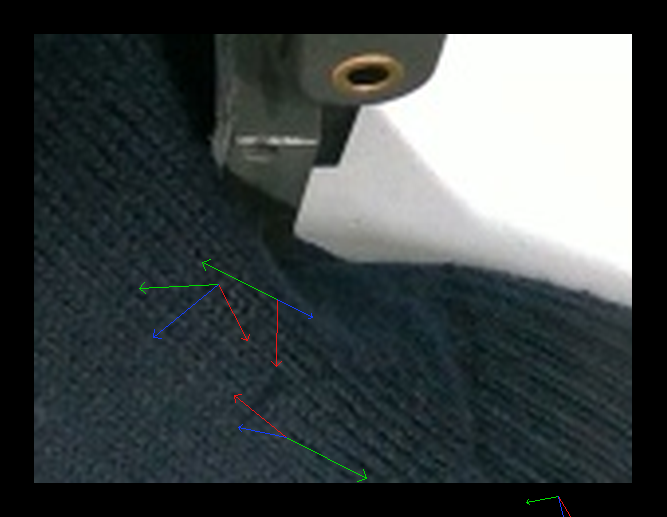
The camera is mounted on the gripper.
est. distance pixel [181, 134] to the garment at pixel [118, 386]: 24 mm
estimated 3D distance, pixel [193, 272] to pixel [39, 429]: 21 mm
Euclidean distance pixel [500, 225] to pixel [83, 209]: 90 mm
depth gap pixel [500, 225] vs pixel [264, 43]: 77 mm
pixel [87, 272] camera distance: 73 mm
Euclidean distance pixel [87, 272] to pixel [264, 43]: 25 mm
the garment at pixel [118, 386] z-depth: 78 mm
